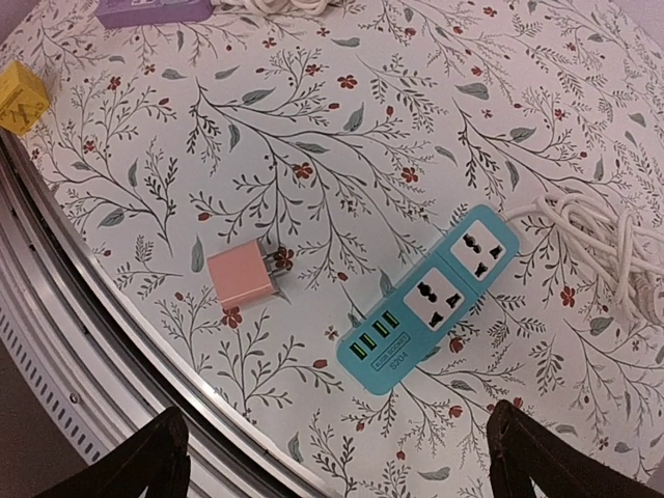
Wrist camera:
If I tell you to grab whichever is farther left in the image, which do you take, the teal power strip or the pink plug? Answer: The pink plug.
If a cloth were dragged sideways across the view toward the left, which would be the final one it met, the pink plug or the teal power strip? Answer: The pink plug.
